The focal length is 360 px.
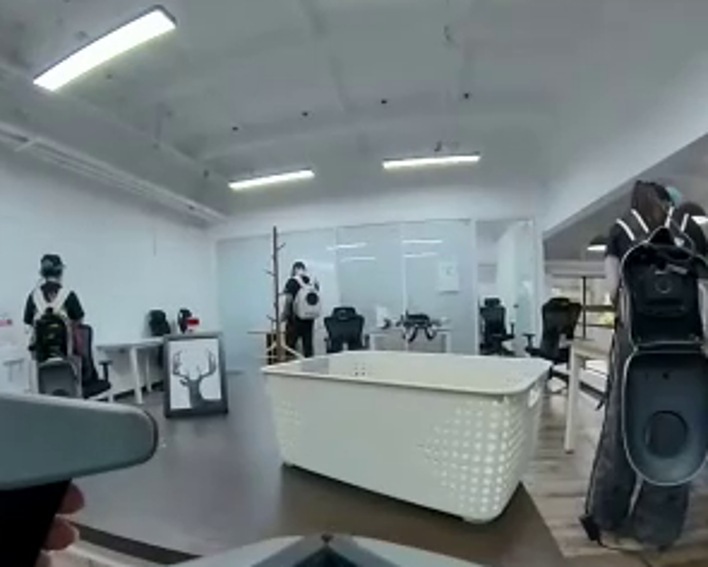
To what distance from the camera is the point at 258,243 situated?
5908 mm

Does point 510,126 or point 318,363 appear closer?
point 318,363

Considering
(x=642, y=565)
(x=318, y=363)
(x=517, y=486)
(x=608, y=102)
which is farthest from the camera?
(x=608, y=102)

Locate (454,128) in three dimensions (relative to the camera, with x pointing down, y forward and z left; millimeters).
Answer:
(-2232, 5116, -1426)

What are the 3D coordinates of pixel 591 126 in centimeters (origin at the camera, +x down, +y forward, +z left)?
(-180.6, 360.8, -256.7)

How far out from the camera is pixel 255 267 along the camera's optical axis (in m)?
5.861

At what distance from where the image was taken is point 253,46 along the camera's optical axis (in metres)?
3.515

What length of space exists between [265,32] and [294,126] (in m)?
1.745

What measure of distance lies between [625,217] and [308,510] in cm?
159.3

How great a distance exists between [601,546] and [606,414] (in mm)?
568

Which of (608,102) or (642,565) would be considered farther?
(608,102)

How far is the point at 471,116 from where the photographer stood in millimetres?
4902

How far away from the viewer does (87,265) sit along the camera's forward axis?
373.0 centimetres

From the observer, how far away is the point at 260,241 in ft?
19.366

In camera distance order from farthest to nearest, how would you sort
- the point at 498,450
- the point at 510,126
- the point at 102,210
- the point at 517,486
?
1. the point at 510,126
2. the point at 102,210
3. the point at 517,486
4. the point at 498,450

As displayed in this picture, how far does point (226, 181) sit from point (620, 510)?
5619 millimetres

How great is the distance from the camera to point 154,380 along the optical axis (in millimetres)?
4586

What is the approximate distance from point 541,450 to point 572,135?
373.8 cm

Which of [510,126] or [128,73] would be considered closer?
[128,73]

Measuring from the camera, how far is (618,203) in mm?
3608

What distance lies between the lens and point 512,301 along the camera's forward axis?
4.977 metres

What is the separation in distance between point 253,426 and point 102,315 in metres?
4.250

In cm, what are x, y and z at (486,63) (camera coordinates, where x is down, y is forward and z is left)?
(-249.3, 383.1, -146.2)
